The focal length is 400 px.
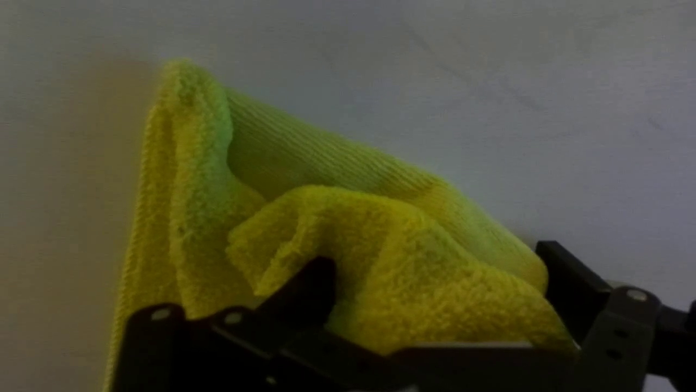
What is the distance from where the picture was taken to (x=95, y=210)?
154mm

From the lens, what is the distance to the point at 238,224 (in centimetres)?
14.3

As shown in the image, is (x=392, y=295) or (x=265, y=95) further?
(x=265, y=95)

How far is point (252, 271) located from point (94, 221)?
6.9 cm

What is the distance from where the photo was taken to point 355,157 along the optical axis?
143mm

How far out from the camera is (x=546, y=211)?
0.510 feet

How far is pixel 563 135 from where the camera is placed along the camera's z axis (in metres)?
0.149

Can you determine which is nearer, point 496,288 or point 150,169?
point 496,288

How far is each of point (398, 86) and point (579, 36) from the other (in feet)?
0.217

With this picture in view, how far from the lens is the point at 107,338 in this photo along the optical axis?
16.6cm

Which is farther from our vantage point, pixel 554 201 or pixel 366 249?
pixel 554 201

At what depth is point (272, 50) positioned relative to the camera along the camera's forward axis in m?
0.142

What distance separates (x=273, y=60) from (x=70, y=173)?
0.289 feet

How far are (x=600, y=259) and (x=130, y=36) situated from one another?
0.644 feet

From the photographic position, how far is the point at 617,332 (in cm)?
9.2

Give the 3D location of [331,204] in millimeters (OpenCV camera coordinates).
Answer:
(-6, 2, 131)

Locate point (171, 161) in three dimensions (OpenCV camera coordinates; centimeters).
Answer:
(-6.4, -1.3, 14.2)

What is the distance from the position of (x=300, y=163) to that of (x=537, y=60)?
0.092 metres

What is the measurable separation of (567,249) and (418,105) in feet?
0.274

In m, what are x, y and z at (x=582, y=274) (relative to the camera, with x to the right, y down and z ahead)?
(0.076, 0.025, 0.130)

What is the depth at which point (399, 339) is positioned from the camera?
0.121 meters
